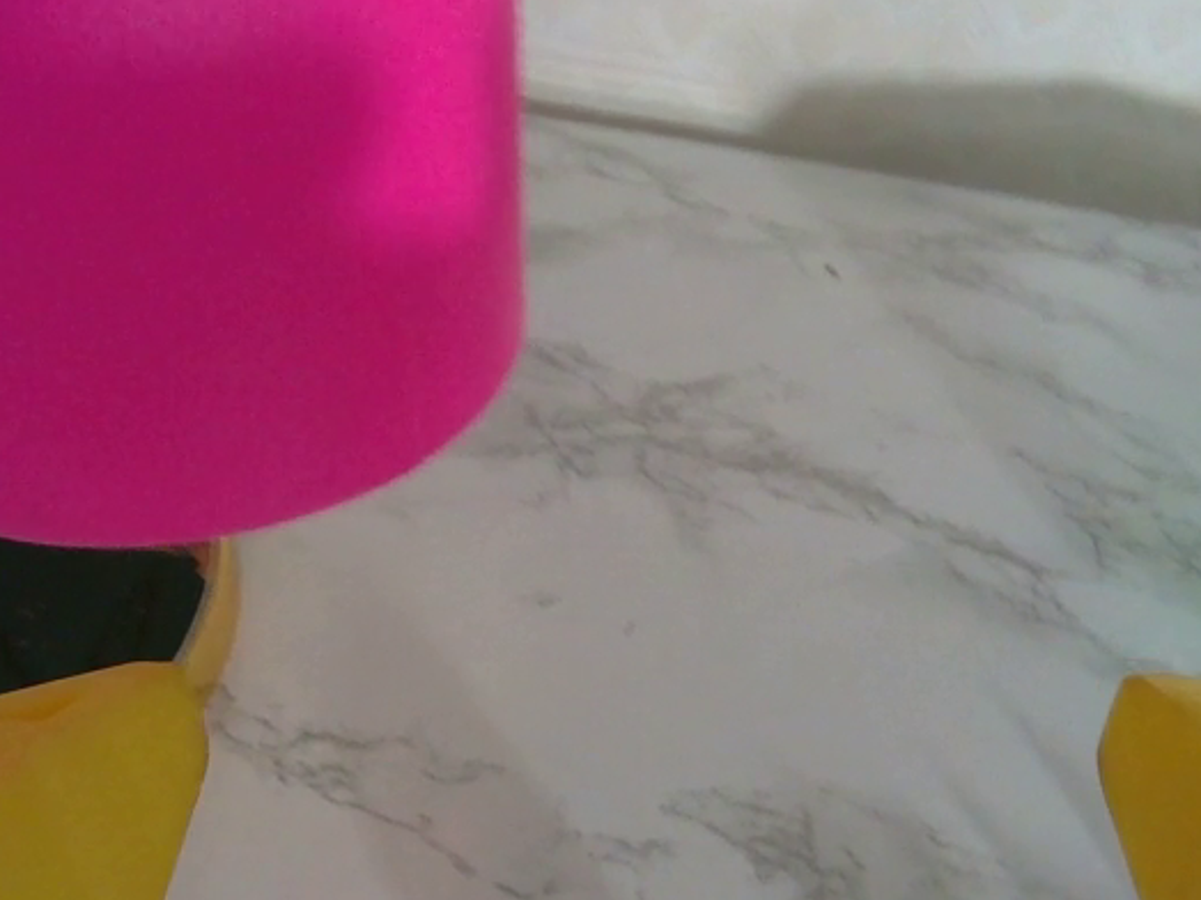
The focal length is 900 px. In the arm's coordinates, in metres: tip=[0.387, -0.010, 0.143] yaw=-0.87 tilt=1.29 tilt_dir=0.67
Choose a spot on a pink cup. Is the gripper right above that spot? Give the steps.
Pink cup: pixel (210, 189)
Going straight down, the gripper lands: below the picture
Error right in the picture ≈ -0.044 m
Error up in the picture ≈ 0.020 m
Picture right, in the arm's axes = (cos(yaw), sin(yaw)) = (cos(-0.87), sin(-0.87)) = (0.645, -0.764)
Picture up, in the arm's axes = (-sin(yaw), cos(yaw)) = (0.764, 0.645)
Move = error right * picture right + error up * picture up = -0.044 * (0.645, -0.764) + 0.020 * (0.764, 0.645) = (-0.013, 0.047) m
Goal = tip + move = (0.387, -0.010) + (-0.013, 0.047) = (0.374, 0.037) m
Length of the move = sqrt((-0.013)^2 + 0.047^2) = 0.049 m
Lined up (within 0.02 m)? 0.049 >= 0.02, so no
